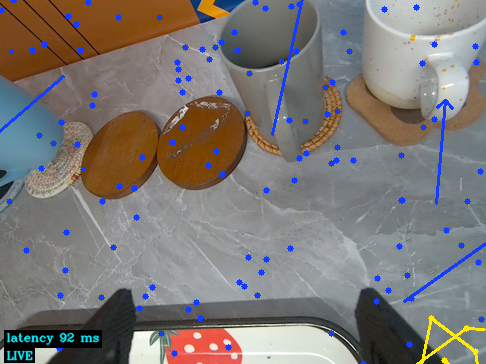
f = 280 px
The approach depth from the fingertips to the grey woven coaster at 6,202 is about 24.5 centimeters.
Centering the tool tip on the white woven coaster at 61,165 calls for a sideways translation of 24.6 centimeters left.
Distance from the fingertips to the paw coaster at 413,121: 24.3 centimeters.
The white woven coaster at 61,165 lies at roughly 37.7 centimeters from the camera.
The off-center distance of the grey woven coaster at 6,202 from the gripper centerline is 32.1 centimeters left.
